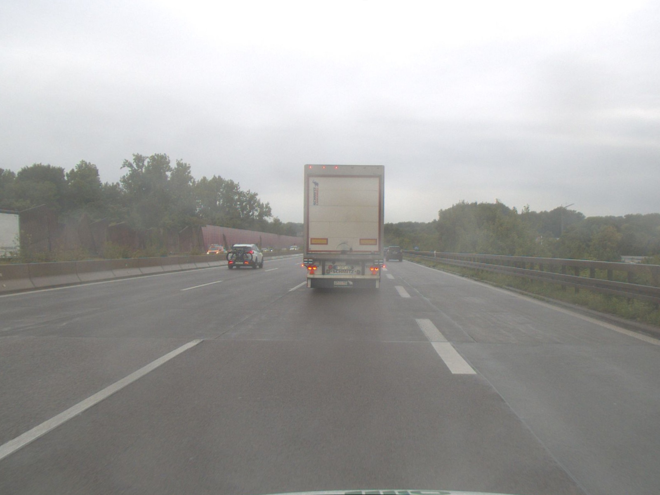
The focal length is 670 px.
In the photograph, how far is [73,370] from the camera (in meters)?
8.25

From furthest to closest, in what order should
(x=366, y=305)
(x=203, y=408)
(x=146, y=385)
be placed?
(x=366, y=305)
(x=146, y=385)
(x=203, y=408)

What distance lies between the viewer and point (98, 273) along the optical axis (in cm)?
2774

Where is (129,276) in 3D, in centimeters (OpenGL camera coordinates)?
(-909, -123, -3069)

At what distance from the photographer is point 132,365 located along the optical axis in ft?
27.9

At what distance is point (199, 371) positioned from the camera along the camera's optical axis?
319 inches

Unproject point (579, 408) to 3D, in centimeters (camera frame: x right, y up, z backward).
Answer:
(238, -146, -625)

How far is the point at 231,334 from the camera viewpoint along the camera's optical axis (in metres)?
11.5

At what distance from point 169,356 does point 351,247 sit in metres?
11.8

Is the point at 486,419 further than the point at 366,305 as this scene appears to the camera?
No

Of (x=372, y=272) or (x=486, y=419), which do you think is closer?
(x=486, y=419)

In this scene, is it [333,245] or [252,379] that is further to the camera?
[333,245]

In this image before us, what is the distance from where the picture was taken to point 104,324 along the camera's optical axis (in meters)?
12.8

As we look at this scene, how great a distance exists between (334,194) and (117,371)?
43.1 ft

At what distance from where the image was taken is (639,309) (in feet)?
46.2

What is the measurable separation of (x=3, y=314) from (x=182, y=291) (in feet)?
25.2

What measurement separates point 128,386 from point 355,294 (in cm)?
1346

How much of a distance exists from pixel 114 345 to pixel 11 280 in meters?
12.8

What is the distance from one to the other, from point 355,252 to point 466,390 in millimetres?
13494

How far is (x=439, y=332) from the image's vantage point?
11832 millimetres

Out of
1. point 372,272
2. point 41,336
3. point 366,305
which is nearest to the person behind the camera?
point 41,336

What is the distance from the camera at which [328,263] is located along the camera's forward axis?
20.6m

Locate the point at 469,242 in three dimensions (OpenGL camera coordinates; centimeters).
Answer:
(1333, 45, -6298)
